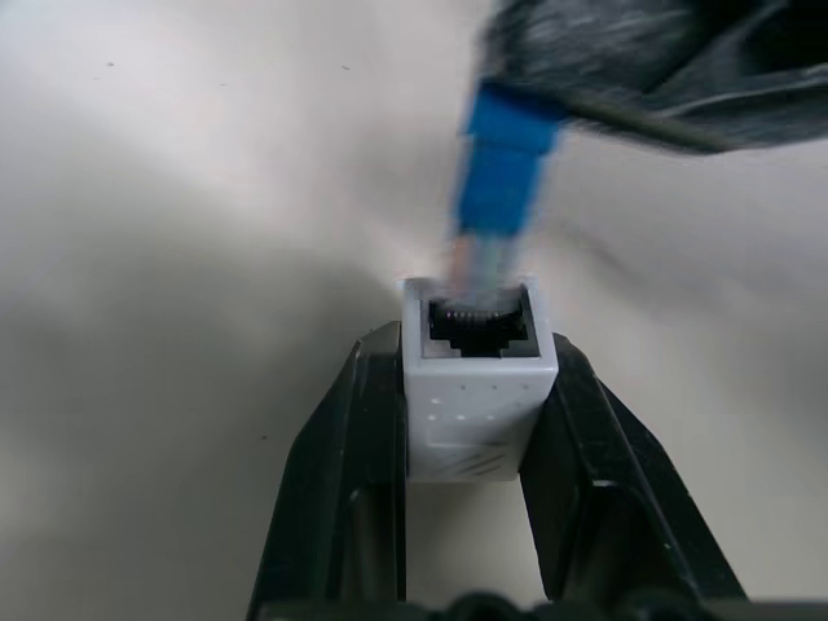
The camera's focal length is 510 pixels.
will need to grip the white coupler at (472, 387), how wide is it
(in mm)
I'd estimate 21 millimetres.
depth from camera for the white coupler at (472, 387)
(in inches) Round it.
I'd say 3 inches.
